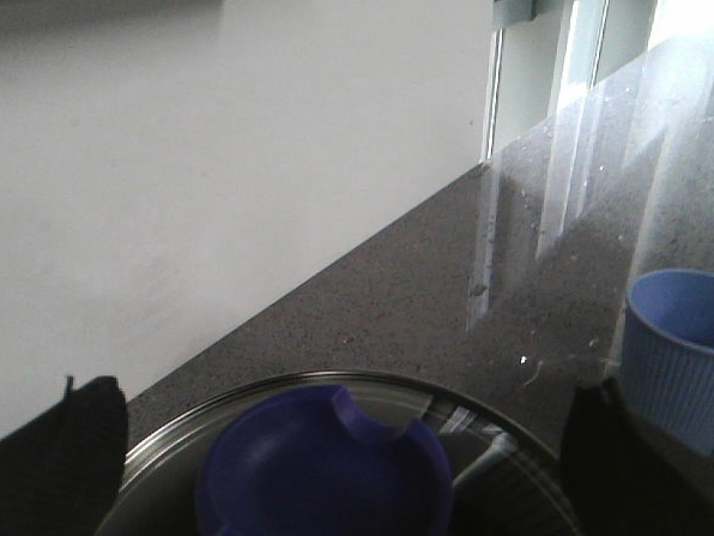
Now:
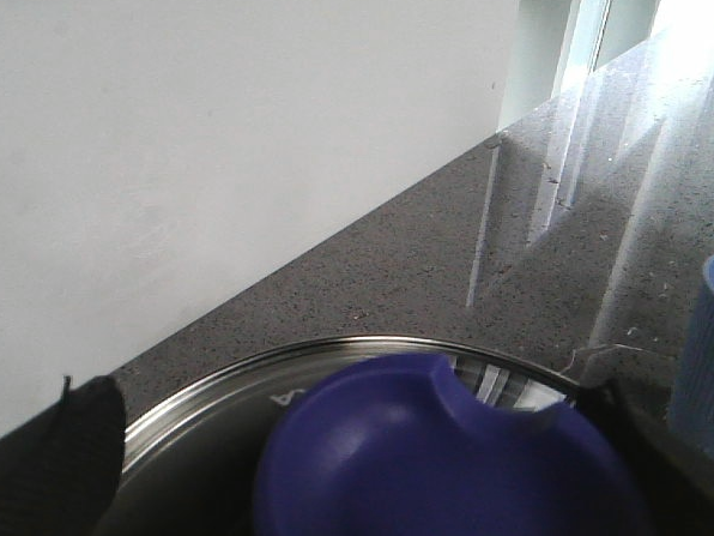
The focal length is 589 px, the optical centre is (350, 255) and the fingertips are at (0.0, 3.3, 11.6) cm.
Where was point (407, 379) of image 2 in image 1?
[315, 402]
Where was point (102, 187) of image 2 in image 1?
[115, 243]
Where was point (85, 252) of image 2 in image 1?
[104, 297]
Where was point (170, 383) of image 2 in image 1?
[181, 406]
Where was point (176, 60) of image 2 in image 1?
[173, 133]
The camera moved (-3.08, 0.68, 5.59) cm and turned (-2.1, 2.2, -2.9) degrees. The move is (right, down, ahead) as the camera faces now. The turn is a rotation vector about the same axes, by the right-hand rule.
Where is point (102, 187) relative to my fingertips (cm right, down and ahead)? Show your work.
Same point in image 1: (115, 243)
Lens distortion: small
Without the rotation = (115, 243) rotated by (2.1, -2.2, 2.9) degrees = (89, 208)
Parallax in y = 208 - 187 = 21 px
Pixels from centre = 208 - 255 = -47 px
Depth = (focal length · move down - pixels from centre · move ahead) / parallax = (589 · 0.68 - (-47) · 5.59) / 21 = (400.52 - (-262.73)) / 21 = 663.25 / 21 = 31.6 cm
Right of the camera = (x - centre x) · depth / focal length = (102 - 350) · 31.6 / 589 = -13.3 cm
Down from the camera = (y - centre y) · depth / focal length = (187 - 255) · 31.6 / 589 = -3.6 cm
From the fingertips = (right, down, depth) - fingertips = (-13.3, -3.6, 31.6) - (0.0, 3.3, 11.6) = (-13.3, -6.9, 20.0) cm
Between the fingers? no
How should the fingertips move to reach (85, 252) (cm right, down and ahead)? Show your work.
Same point in image 1: (104, 297)
Lens distortion: small
Without the rotation = (104, 297) rotated by (2.1, -2.2, 2.9) degrees = (76, 263)
Parallax in y = 263 - 252 = 11 px
Pixels from centre = 263 - 255 = 8 px
Depth = (focal length · move down - pixels from centre · move ahead) / parallax = (589 · 0.68 - 8 · 5.59) / 11 = (400.52 - 44.72) / 11 = 355.8 / 11 = 32.3 cm
Right of the camera ≈ -14.4 cm
Down from the camera ≈ -0.2 cm
From the fingertips = (right, down, depth) - fingertips = (-14.4, -0.2, 32.3) - (0.0, 3.3, 11.6) = (-14.4, -3.5, 20.7) cm
Between the fingers? no
